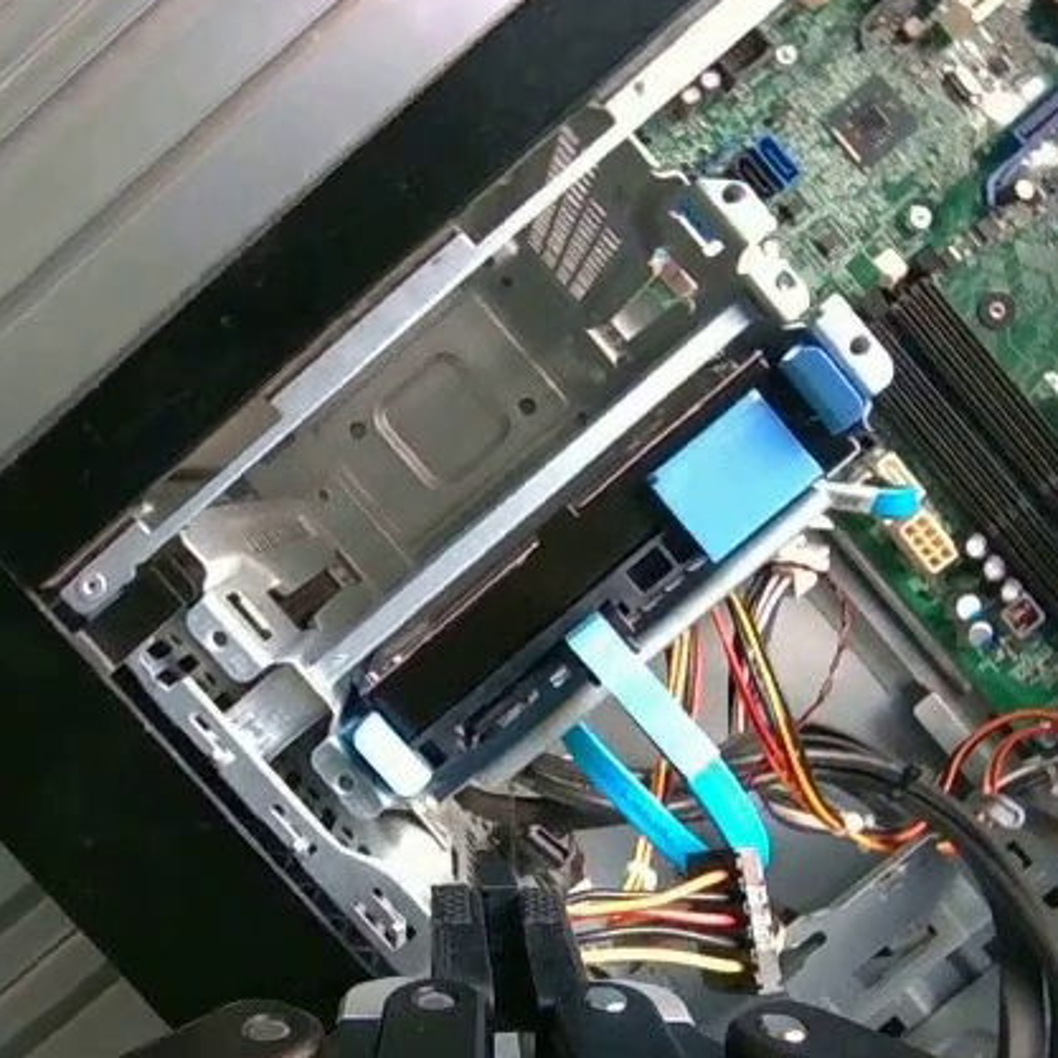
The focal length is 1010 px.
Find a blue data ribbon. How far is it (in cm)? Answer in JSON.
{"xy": [600, 645], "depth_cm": 17.7}
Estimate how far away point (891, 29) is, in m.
0.31
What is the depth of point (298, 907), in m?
0.17
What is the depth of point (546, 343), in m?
0.33
